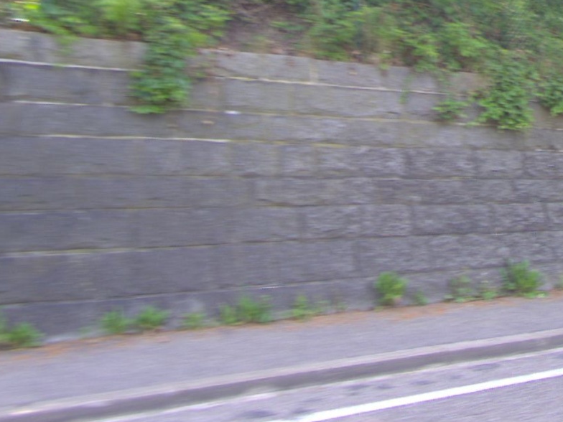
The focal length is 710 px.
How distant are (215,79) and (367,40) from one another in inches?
71.4

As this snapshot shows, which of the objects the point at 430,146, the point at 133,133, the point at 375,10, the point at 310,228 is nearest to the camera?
the point at 133,133

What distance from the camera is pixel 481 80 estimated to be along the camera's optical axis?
7789 millimetres

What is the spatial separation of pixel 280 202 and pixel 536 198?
3.19 m

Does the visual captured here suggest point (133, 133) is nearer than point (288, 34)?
Yes

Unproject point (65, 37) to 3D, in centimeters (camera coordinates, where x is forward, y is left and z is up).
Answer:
(626, 178, 142)

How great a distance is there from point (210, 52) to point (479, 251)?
11.4ft

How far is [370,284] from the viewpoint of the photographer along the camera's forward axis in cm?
696

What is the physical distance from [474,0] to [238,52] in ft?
13.6

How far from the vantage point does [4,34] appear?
6093mm

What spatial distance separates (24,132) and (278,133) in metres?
2.17

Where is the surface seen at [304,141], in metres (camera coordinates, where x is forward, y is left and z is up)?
(6.91, -0.23, 0.65)

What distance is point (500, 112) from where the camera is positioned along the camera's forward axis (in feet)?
25.6

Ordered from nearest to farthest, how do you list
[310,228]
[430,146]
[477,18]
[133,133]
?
1. [133,133]
2. [310,228]
3. [430,146]
4. [477,18]

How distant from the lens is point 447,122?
301 inches

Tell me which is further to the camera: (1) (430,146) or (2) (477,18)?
(2) (477,18)

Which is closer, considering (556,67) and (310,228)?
(310,228)

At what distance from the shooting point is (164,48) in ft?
21.5

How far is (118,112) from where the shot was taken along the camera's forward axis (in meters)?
6.38

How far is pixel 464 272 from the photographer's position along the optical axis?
7.46m

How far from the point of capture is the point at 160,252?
20.7 ft

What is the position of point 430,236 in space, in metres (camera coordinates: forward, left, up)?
(7.33, -1.57, -0.26)

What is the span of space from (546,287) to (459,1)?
3732 mm
